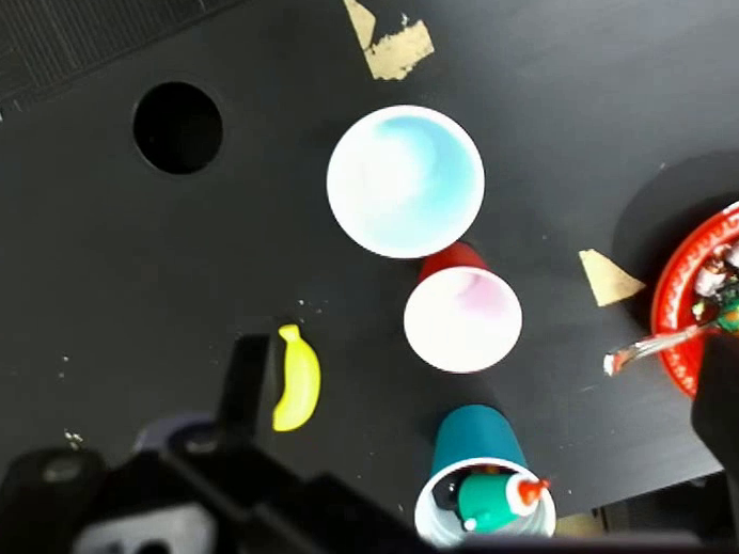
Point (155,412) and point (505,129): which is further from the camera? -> point (155,412)
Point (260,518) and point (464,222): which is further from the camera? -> point (464,222)
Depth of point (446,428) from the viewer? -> around 0.65 meters
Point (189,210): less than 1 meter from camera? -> yes
